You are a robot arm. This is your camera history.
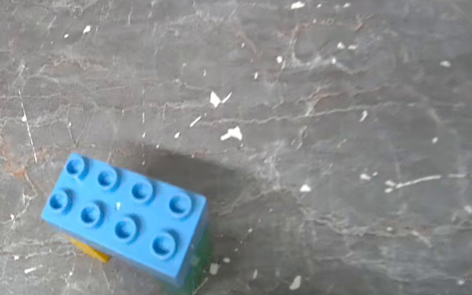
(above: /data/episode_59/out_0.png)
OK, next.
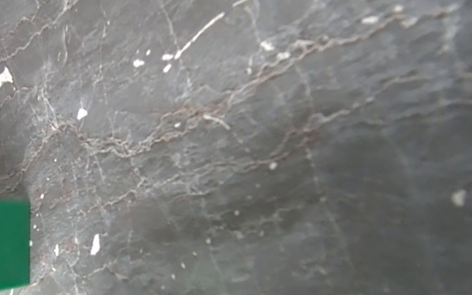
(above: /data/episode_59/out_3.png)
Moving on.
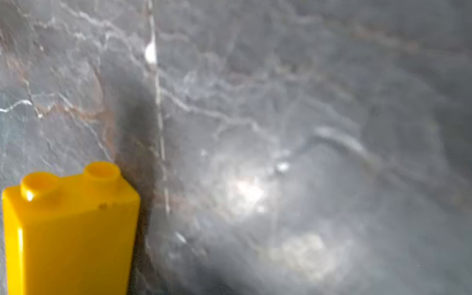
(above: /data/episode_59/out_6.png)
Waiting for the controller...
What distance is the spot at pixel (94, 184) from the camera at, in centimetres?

8.8 centimetres

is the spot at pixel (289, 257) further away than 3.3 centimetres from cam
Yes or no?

Yes

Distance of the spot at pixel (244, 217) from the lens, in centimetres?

8.0 centimetres

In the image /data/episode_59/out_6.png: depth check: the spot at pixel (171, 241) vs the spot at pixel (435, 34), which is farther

The spot at pixel (171, 241)

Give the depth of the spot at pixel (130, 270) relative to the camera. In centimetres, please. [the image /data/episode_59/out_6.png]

10.4 centimetres

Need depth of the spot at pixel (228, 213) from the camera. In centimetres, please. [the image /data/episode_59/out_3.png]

11.4 centimetres

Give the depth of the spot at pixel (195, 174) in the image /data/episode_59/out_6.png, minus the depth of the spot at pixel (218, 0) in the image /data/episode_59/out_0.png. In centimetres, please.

-19.0 centimetres

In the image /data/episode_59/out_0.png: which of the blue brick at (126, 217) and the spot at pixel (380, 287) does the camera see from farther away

The spot at pixel (380, 287)

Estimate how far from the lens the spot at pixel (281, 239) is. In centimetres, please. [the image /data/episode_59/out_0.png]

20.4 centimetres

